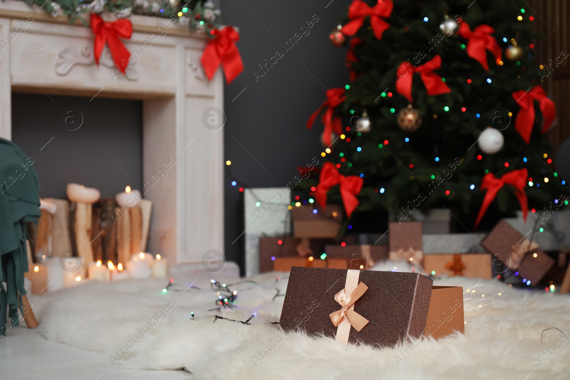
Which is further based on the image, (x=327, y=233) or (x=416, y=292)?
(x=327, y=233)

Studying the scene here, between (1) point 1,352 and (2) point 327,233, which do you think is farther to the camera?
(2) point 327,233

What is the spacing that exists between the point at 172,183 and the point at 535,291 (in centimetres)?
180

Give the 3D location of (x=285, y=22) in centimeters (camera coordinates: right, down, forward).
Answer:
(0, -106, 345)

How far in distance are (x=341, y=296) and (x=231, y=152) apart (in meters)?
2.09

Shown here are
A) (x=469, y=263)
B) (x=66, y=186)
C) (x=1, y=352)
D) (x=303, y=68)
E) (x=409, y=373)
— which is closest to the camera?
(x=409, y=373)

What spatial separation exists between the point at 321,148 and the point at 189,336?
2.29 meters

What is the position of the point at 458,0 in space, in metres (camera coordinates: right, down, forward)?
(0.84, -0.92, 2.64)

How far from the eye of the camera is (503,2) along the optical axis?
259cm

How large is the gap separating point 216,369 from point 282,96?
2484 millimetres

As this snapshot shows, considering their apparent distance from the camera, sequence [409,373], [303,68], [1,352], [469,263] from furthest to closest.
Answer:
[303,68], [469,263], [1,352], [409,373]

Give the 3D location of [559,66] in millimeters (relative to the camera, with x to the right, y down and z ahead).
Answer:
(1712, -772, 3400)

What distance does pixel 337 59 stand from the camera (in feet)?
11.9

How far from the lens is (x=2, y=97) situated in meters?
2.43

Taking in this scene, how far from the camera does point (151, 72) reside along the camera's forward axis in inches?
109

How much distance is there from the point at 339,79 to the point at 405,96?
1.14m

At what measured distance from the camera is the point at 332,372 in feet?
3.53

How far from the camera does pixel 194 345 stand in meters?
1.38

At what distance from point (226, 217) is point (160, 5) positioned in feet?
4.07

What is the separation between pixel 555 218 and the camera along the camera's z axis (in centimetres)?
257

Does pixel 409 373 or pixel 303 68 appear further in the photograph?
pixel 303 68

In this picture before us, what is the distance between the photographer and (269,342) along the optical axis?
50.6 inches

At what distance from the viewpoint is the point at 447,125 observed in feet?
8.64
